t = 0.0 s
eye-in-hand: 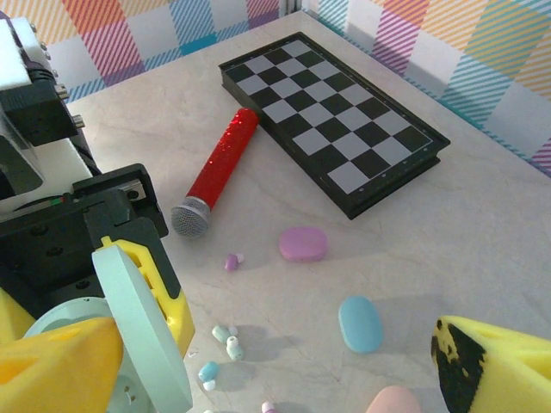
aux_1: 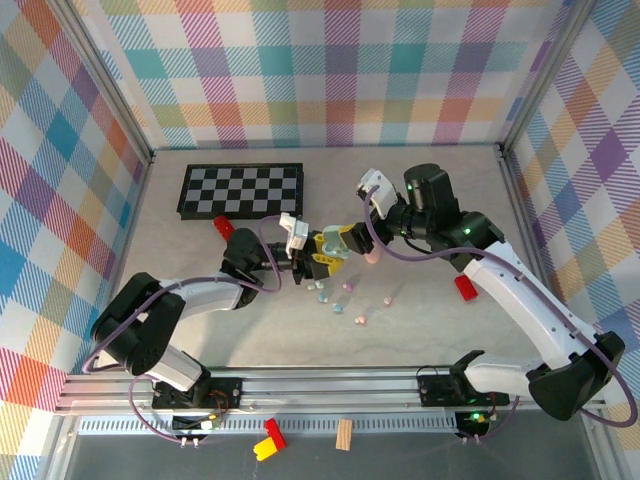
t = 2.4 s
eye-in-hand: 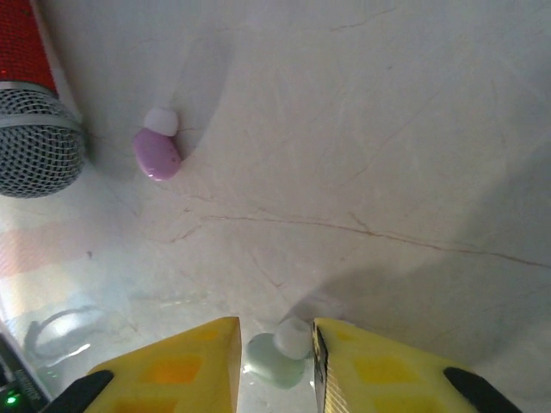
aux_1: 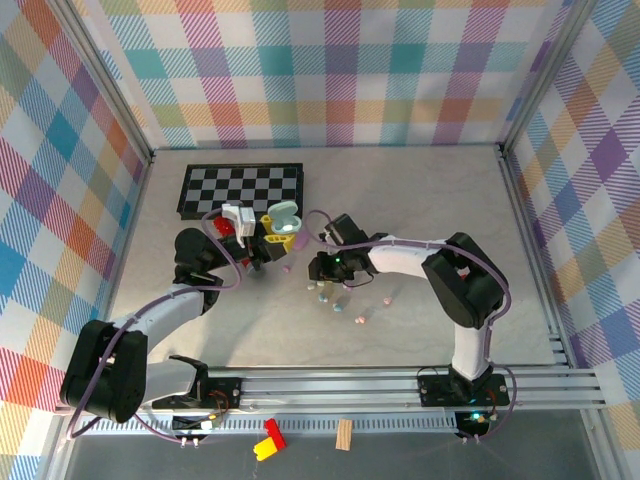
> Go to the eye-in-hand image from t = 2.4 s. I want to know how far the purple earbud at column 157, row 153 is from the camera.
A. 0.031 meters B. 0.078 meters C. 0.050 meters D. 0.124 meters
D. 0.124 meters
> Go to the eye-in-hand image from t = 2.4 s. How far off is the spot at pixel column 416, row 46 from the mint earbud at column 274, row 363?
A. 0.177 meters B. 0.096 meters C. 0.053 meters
B. 0.096 meters
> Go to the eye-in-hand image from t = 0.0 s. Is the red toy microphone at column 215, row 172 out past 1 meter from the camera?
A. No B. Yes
A. No
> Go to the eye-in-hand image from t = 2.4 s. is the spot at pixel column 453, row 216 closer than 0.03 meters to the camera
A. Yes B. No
B. No
